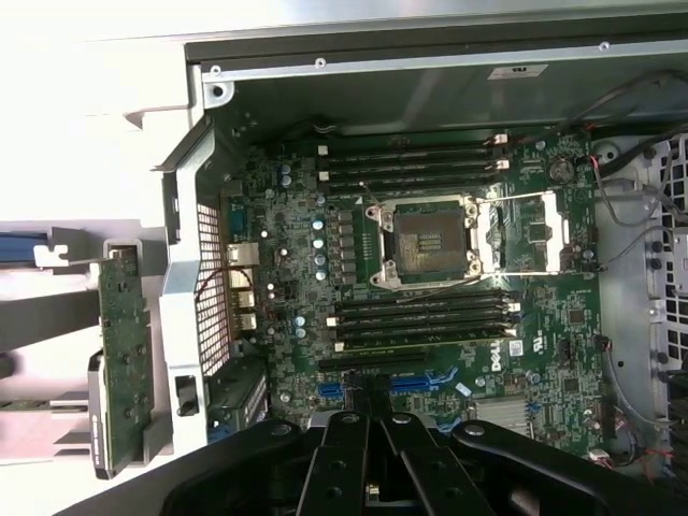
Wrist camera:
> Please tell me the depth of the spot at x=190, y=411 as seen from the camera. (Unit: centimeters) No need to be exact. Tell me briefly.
Measured from the camera, the spot at x=190, y=411 is 20 cm away.
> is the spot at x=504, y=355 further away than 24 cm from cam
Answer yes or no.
yes
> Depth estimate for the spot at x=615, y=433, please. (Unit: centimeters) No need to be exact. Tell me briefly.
Along the camera's viewing axis, the spot at x=615, y=433 is 36 cm out.
